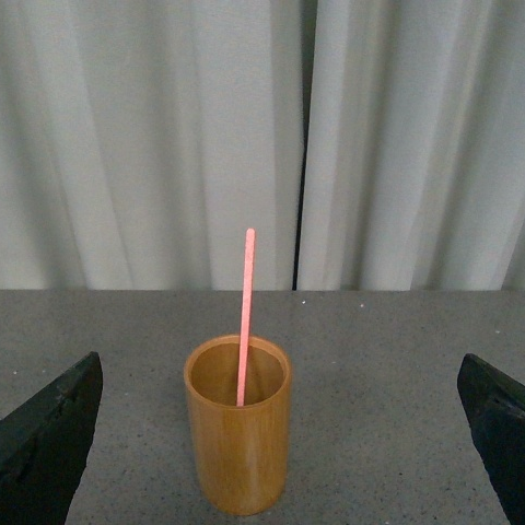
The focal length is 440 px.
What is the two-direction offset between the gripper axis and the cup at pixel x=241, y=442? 0.5 cm to the left and 19.0 cm down
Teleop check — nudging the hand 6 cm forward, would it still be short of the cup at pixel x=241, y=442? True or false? true
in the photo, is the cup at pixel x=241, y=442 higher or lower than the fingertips lower
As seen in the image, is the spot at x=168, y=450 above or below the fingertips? below
